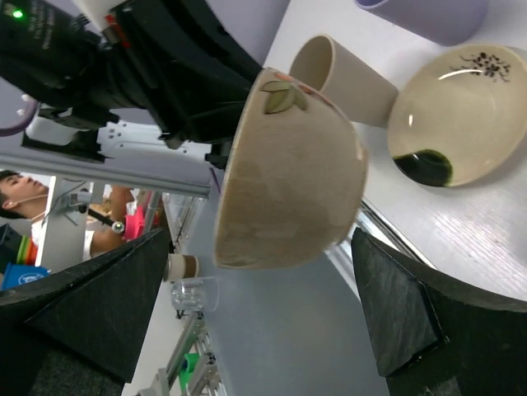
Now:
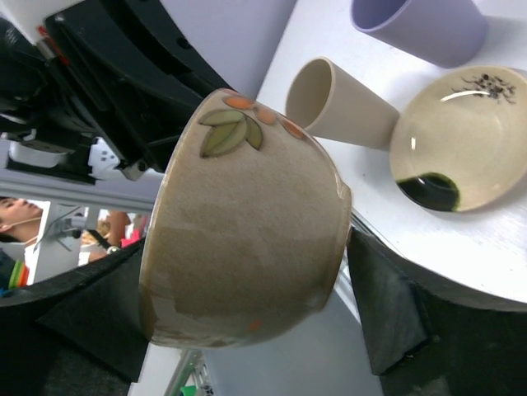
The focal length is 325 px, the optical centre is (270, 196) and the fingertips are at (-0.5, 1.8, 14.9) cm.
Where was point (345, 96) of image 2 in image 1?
[345, 73]
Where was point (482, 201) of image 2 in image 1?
[473, 177]
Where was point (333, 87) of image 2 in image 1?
[333, 63]
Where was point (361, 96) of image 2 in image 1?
[360, 74]
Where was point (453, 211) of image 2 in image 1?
[445, 186]
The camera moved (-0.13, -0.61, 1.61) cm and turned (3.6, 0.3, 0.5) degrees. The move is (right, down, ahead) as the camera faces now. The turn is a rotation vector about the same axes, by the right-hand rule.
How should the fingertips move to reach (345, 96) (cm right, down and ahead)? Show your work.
Same point in image 1: (345, 73)
Lens distortion: small
With the camera's turn undone = (345, 73) rotated by (-3.6, -0.3, -0.5) degrees = (341, 95)
Disparity in x = 341 - 345 = -4 px, too small to triangulate
Depth: about 34.2 cm
Right of the camera = (x - centre x) * depth / focal length = (345 - 270) * 34.2 / 325 = 7.9 cm
Down from the camera = (y - centre y) * depth / focal length = (96 - 196) * 34.2 / 325 = -10.5 cm
From the fingertips = (right, down, depth) - fingertips = (7.9, -10.5, 34.2) - (-0.5, 1.8, 14.9) = (8.4, -12.3, 19.3) cm
If I closed now, would that point be between the fingertips? no
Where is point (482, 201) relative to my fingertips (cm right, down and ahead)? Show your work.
Same point in image 1: (473, 177)
Lens distortion: small
With the camera's turn undone = (473, 177) rotated by (-3.6, -0.3, -0.5) degrees = (470, 196)
Disparity in x = 470 - 482 = -12 px
Pixels from centre = 470 - 270 = 200 px
Depth = (focal length * move right - pixels from centre * move ahead) / disparity = (325 * (-0.13) - 200 * 1.61) / (-12) = (-42.25 - 322) / (-12) = -364.25 / (-12) = 30.4 cm
Right of the camera: about 20.2 cm
Down from the camera: about 0.5 cm
From the fingertips = (right, down, depth) - fingertips = (20.2, 0.5, 30.4) - (-0.5, 1.8, 14.9) = (20.7, -1.3, 15.5) cm
If I closed now, would that point be between the fingertips? no
